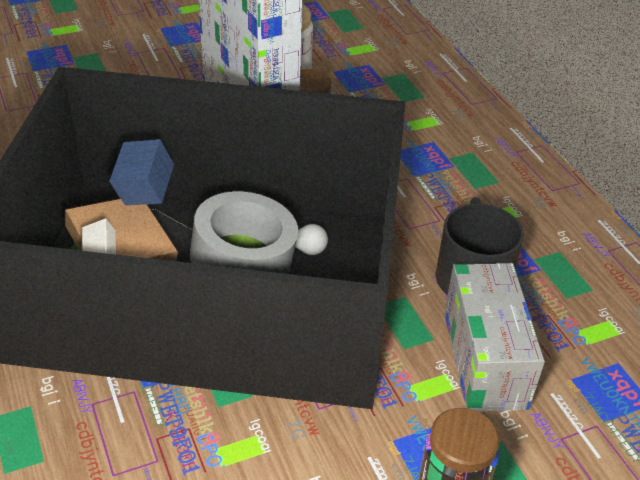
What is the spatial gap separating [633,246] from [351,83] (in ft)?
1.57

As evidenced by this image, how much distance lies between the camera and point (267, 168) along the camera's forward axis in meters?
1.09

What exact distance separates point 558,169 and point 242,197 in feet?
1.53

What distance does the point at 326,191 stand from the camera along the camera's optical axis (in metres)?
1.11

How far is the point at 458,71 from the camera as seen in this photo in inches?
54.42

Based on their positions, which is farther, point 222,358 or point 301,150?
point 301,150

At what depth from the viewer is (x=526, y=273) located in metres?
1.07

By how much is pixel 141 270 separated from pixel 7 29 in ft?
2.55

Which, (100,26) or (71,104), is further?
(100,26)

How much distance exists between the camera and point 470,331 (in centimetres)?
89.2

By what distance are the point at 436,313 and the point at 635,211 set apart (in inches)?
52.37

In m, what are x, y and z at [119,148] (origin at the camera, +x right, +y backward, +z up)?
(-0.244, -1.103, 0.111)

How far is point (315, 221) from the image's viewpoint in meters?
1.11

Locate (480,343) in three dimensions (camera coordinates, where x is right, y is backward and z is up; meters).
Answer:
(0.156, -0.881, -0.100)

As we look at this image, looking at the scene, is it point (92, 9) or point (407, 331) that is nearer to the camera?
point (407, 331)

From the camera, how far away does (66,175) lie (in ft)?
3.55

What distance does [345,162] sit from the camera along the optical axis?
1.07 meters
